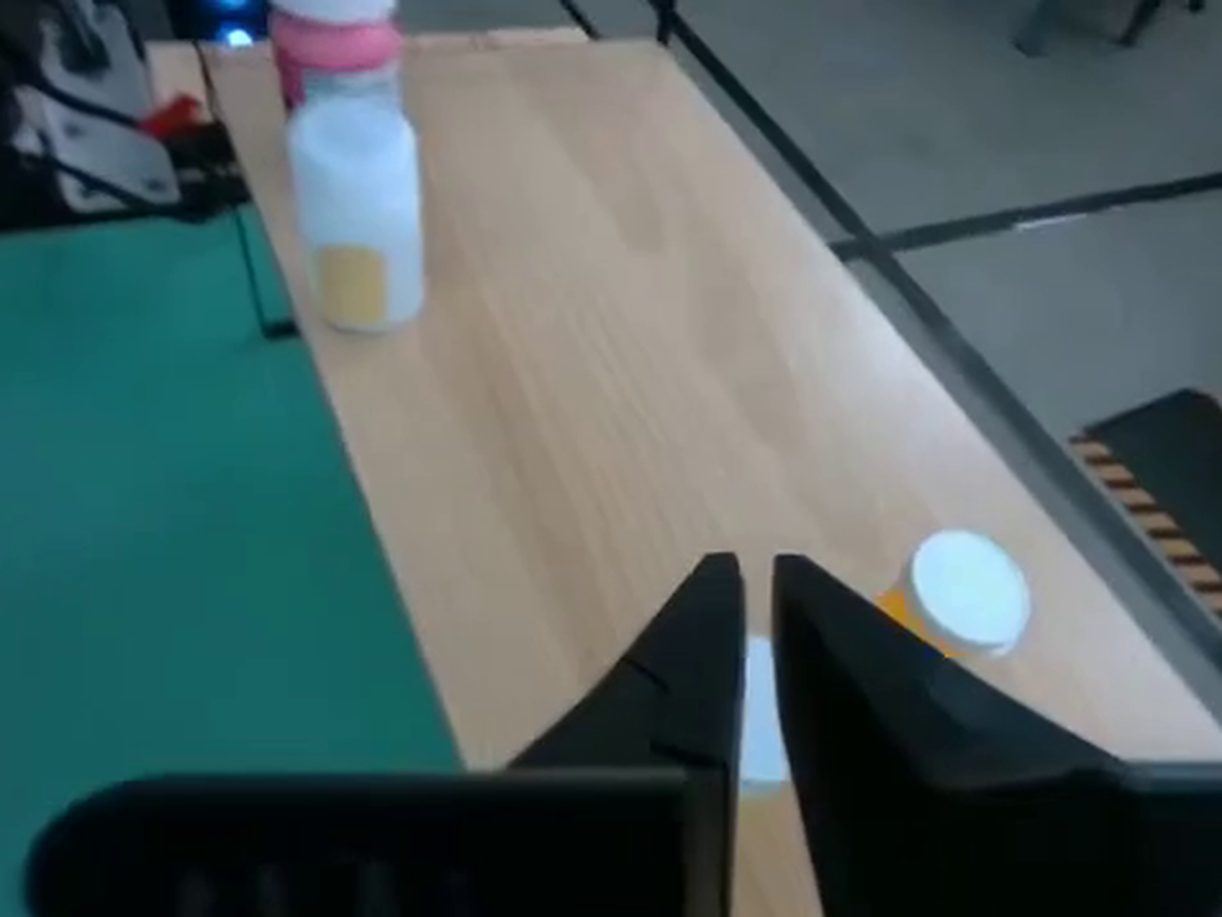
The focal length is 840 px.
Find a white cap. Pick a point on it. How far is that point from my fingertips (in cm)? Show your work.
Where the fingertips would meet: at (773, 601), depth ≈ 10.9 cm
White cap: at (956, 592), depth ≈ 17.1 cm
Forward = object depth - fingertip depth = 17.1 - 10.9 = 6.2 cm
Right of the fingertips ≈ 4.4 cm
Down from the fingertips ≈ 0.9 cm
Distance = sqrt(forward^2 + right^2 + down^2) = sqrt(6.2^2 + 4.4^2 + 0.9^2) = 7.7 cm
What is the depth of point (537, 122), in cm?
34.6
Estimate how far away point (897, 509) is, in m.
0.263
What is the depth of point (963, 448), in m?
0.287
